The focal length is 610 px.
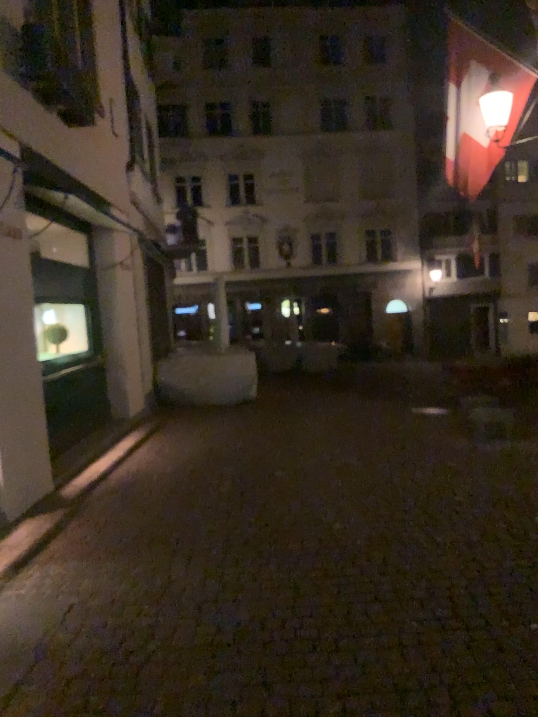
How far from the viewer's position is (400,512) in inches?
176

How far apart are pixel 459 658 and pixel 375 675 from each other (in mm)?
379

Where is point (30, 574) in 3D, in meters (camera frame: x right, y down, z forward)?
(-1.40, 1.33, 3.59)

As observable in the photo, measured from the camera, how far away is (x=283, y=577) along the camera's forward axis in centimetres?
348

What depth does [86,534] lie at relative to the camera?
4.20 metres

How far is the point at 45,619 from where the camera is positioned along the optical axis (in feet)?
10.0

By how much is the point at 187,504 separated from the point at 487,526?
2.26m

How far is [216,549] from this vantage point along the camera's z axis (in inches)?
155

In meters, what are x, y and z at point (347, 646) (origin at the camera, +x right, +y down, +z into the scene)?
(0.36, 1.33, 2.71)

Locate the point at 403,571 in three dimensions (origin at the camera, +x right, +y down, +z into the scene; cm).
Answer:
(77, 126, 346)

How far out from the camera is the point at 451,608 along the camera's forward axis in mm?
3014

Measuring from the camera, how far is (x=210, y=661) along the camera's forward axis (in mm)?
2668

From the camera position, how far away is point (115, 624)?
2.99 meters

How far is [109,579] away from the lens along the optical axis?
138 inches
